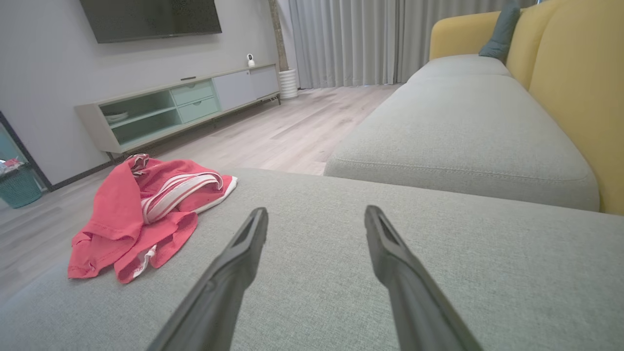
Determine the additional camera distance of the TV cabinet at column 185, row 104 over the garment at column 146, row 209. Use mm. No need to be exact.
Answer:
1734 millimeters
What's the camera depth reading for the spot at pixel column 303, row 77 in mm? No need to be exact.
Answer:
4016 millimeters
Tell me how far into the scene the spot at pixel column 382, row 192 sits, measured from the camera. Use mm. No need to be exact.
Answer:
387 millimeters
